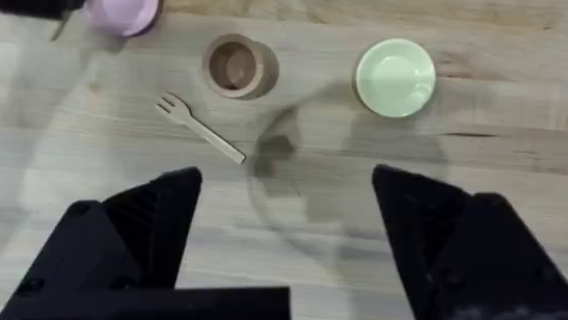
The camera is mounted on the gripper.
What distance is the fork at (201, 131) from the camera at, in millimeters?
about 411 millimeters
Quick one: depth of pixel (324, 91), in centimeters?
about 40.3 centimeters
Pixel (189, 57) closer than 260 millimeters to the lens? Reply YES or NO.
NO
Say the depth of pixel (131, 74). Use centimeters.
about 41.1 centimeters
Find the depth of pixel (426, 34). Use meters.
about 0.390 meters
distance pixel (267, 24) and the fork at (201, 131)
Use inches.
about 5.3 inches
